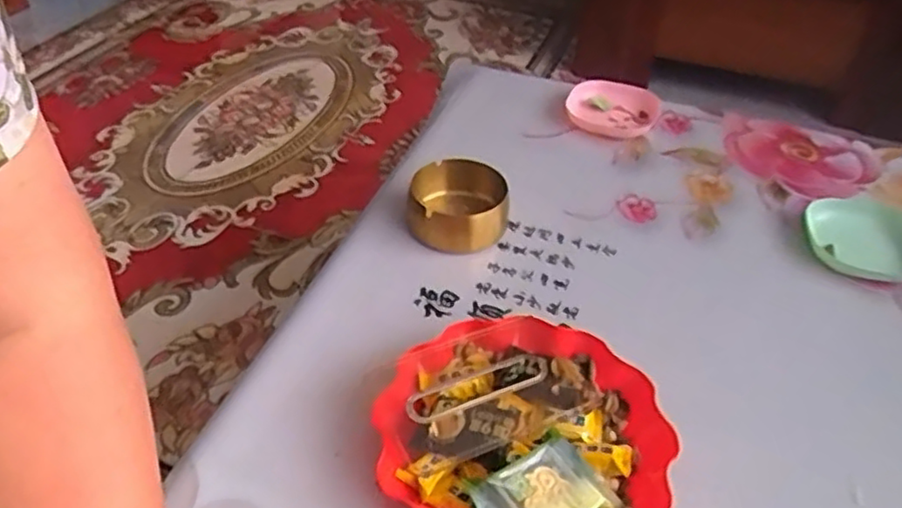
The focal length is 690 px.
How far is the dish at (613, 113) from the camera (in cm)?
100.2
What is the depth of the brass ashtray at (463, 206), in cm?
79.2
